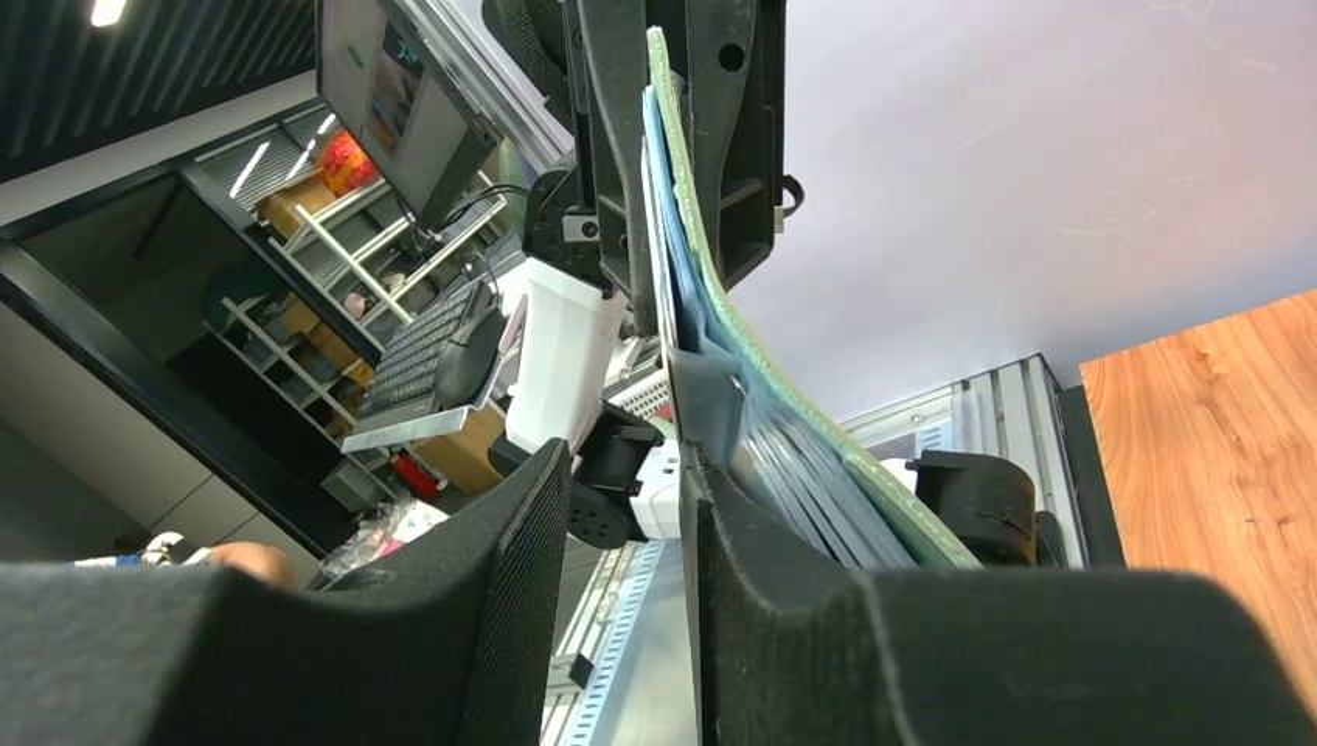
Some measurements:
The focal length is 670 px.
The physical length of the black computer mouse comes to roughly 3.7 inches.
